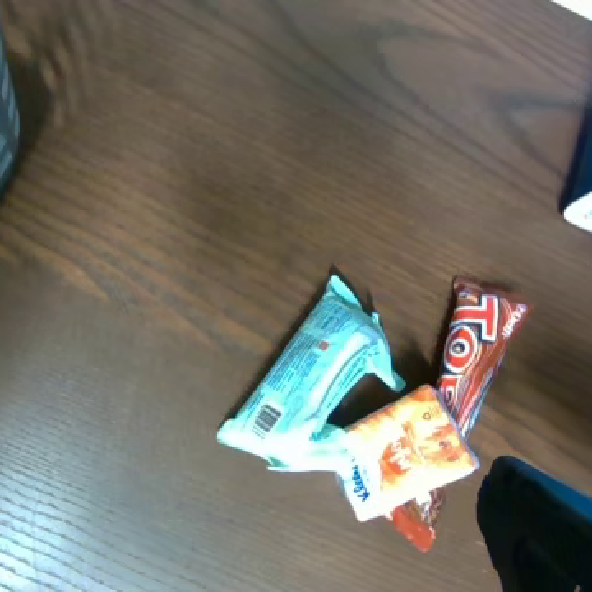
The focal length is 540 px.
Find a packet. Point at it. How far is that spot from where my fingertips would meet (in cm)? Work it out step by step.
Where the fingertips would meet: pixel (216, 486), depth ≈ 9.5 cm
Packet: pixel (337, 351), depth ≈ 31.5 cm
Ahead = object depth - fingertip depth = 31.5 - 9.5 = 22.0 cm
Right of the fingertips ≈ 6.9 cm
Down from the fingertips ≈ -0.2 cm
Total distance = √(ahead² + right² + down²) = √(22.0² + 6.9² + (-0.2)²) = 23.1 cm
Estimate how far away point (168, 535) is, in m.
0.330
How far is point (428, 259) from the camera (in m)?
0.376
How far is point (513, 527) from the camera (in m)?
0.086
